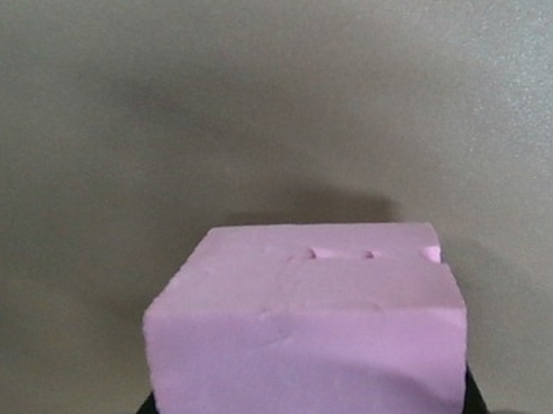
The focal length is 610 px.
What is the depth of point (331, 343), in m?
0.116
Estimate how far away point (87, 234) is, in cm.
20.6
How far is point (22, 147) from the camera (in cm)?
20.5
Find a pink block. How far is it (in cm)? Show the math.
Position in the image: (307, 345)
Edges: (152, 374), (463, 374)
Size in pixels = 463 - 152 = 311 px
Physical size ~ 6.0 cm
Distance from the camera = focal length * physical size / size in pixels = 610 * 6.0 / 311 = 11.8 cm
